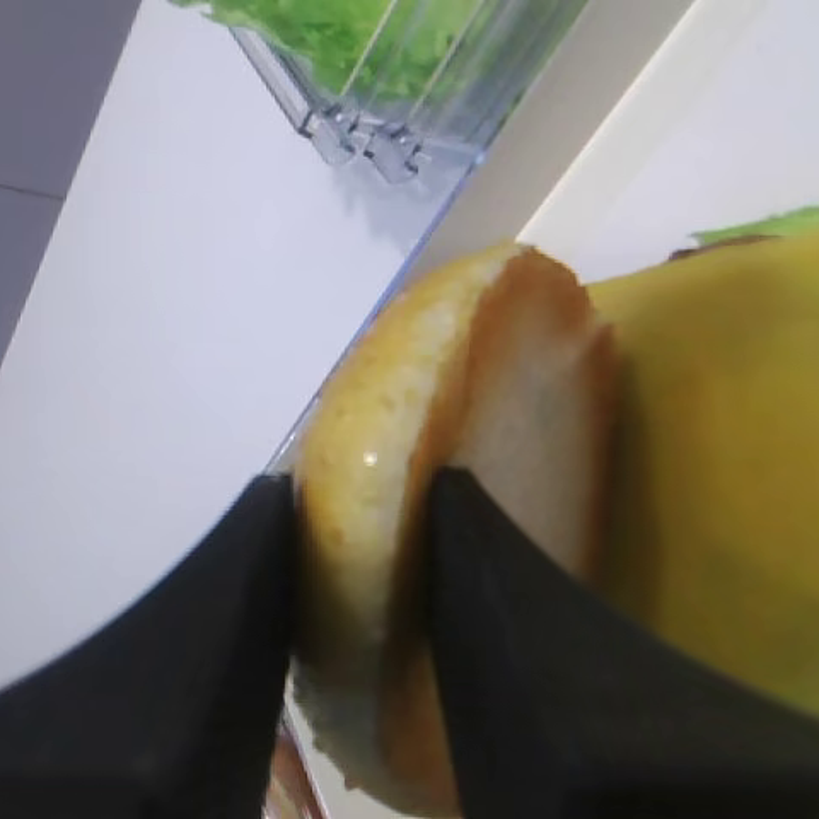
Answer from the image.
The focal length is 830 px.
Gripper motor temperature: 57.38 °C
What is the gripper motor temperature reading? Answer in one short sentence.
The gripper motor temperature reads 57.38 °C.

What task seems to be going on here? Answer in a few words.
Assembling a burger or sandwich.

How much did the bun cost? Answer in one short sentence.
I can't tell the bun's price from the photo.

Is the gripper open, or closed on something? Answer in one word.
Closed

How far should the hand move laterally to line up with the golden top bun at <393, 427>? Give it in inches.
0.2 right

